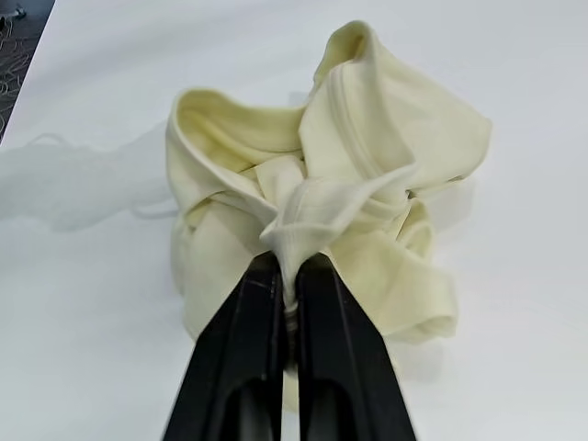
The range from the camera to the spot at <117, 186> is 22 cm.
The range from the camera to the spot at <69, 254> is 20 cm.
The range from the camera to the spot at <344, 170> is 14 cm.
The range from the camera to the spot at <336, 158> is 14 cm.
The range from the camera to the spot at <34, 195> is 22 cm.
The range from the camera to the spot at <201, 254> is 13 cm.
